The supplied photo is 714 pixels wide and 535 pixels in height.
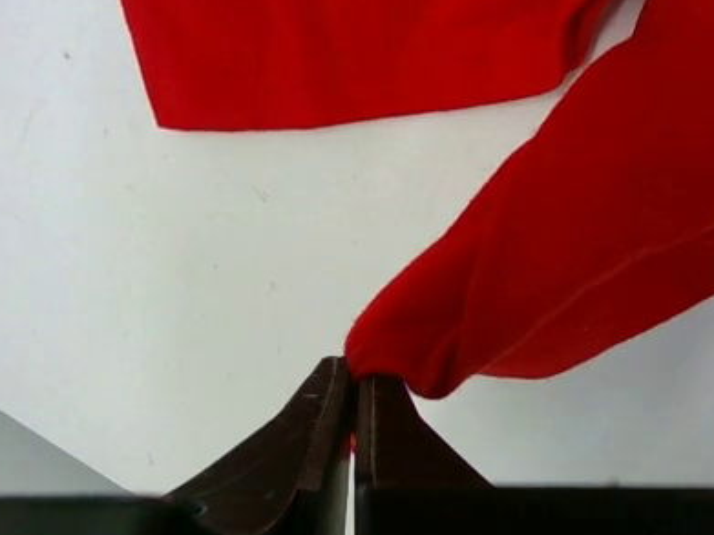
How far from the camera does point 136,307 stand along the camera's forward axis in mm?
341

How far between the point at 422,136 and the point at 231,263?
10.8 cm

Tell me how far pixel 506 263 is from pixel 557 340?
0.039m

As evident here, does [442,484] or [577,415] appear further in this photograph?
[577,415]

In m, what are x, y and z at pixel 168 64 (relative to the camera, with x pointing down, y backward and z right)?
(-0.070, -0.252, -0.065)

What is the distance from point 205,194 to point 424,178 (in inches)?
3.71

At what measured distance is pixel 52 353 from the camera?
39.9 cm

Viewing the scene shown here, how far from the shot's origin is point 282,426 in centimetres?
10.4

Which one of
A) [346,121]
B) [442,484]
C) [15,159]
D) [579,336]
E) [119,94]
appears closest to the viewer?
[442,484]

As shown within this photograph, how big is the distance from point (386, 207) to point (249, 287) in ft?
0.266

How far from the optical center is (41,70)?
0.286 metres

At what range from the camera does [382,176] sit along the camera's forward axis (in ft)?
0.784

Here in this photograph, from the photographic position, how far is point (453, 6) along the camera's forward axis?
19.5cm

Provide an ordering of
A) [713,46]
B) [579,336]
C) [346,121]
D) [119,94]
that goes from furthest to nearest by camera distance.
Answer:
[119,94]
[346,121]
[579,336]
[713,46]

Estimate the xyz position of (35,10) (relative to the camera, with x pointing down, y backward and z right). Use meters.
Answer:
(-0.095, -0.271, -0.119)

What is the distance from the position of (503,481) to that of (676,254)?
15.3cm

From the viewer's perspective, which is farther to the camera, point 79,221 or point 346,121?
point 79,221

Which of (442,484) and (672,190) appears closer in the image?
(442,484)

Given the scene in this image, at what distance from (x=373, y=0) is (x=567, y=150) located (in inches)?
3.35

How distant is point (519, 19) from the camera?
0.188 metres

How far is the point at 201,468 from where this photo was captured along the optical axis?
392mm

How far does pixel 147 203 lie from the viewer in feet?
0.981

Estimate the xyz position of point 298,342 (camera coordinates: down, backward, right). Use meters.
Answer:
(0.032, -0.301, -0.024)
